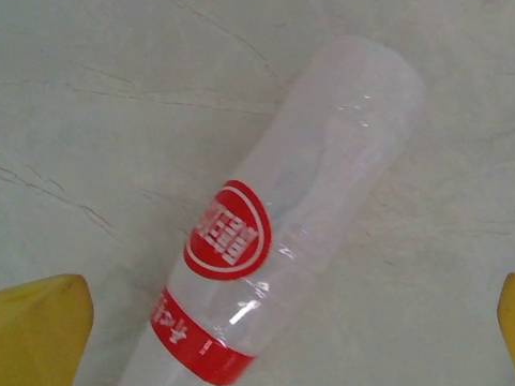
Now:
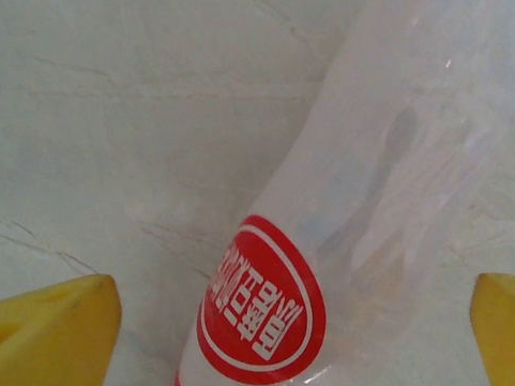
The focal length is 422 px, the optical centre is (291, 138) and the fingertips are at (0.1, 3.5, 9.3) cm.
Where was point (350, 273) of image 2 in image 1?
[290, 221]
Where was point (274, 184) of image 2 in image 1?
[245, 163]
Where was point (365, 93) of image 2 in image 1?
[310, 110]
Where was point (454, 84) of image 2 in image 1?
[367, 110]
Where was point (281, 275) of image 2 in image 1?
[246, 213]
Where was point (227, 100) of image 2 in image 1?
[215, 110]
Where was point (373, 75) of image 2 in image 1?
[316, 99]
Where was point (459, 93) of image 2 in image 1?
[370, 116]
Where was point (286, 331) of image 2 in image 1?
[246, 247]
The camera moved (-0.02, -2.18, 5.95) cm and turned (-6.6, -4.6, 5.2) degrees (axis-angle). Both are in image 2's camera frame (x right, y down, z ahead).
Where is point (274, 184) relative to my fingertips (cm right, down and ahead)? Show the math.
In image 1: (245, 163)
Lens distortion: small
Without the rotation = (245, 163) rotated by (6.6, 4.6, -5.2) degrees = (279, 117)
Shift in y = 117 - 184 = -67 px
Pixels from centre = 117 - 138 = -21 px
Depth = (focal length * move down - pixels from centre * move ahead) / shift = (422 * (-2.18) - (-21) * 5.95) / (-67) = (-919.96 - (-124.95)) / (-67) = -795.01 / (-67) = 11.9 cm
Right of the camera = (x - centre x) * depth / focal length = (274 - 291) * 11.9 / 422 = -0.5 cm
Down from the camera = (y - centre y) * depth / focal length = (184 - 138) * 11.9 / 422 = 1.3 cm
Offset = (right, down, depth) - fingertips = (-0.5, 1.3, 11.9) - (0.1, 3.5, 9.3) = (-0.6, -2.2, 2.6) cm
Between the fingers? no
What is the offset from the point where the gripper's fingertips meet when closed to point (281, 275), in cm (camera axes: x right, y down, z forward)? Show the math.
In image 1: (246, 213)
Lens distortion: small
Without the rotation = (246, 213) rotated by (6.6, 4.6, -5.2) degrees = (285, 166)
Shift in y = 166 - 275 = -109 px
Pixels from centre = 166 - 138 = 28 px
Depth = (focal length * move down - pixels from centre * move ahead) / shift = (422 * (-2.18) - 28 * 5.95) / (-109) = (-919.96 - 166.6) / (-109) = -1086.56 / (-109) = 10.0 cm
Right of the camera = (x - centre x) * depth / focal length = (281 - 291) * 10.0 / 422 = -0.2 cm
Down from the camera = (y - centre y) * depth / focal length = (275 - 138) * 10.0 / 422 = 3.2 cm
Offset = (right, down, depth) - fingertips = (-0.2, 3.2, 10.0) - (0.1, 3.5, 9.3) = (-0.3, -0.3, 0.7) cm
Between the fingers? maybe
